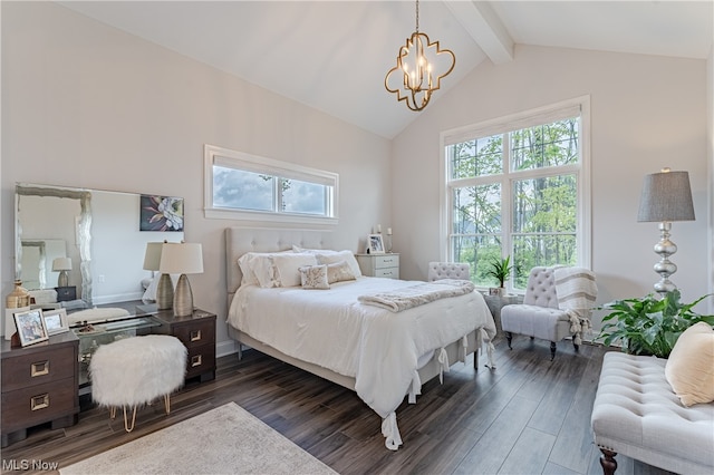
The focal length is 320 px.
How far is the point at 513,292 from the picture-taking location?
4676mm

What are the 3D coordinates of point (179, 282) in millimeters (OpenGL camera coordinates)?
(-1637, -416, -2938)

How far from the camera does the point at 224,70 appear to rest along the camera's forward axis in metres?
3.56

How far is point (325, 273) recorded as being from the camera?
3357mm

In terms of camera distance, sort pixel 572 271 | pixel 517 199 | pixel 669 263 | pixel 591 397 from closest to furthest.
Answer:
pixel 591 397, pixel 669 263, pixel 572 271, pixel 517 199

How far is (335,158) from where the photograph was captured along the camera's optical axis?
4.85 meters

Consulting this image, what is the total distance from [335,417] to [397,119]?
4.70m

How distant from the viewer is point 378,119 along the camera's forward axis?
5.31 metres

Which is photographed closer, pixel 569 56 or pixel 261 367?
pixel 261 367

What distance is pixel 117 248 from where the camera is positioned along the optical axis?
2822 millimetres

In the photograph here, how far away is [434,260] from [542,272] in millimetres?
1729

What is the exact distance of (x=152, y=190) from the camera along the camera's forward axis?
10.0 ft

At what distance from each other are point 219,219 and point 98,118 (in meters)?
1.34

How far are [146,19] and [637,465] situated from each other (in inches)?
191

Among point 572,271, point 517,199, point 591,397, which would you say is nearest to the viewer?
point 591,397

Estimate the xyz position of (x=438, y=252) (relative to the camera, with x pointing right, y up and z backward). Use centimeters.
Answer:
(138, -25, -538)

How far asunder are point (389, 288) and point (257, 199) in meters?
2.02

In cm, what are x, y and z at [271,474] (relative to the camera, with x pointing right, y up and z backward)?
(-46, -129, -174)

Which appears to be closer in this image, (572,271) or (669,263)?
(669,263)

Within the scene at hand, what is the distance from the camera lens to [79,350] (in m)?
2.42

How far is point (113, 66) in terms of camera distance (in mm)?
2820

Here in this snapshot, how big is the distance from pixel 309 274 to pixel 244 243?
91 cm

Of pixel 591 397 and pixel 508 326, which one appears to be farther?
pixel 508 326
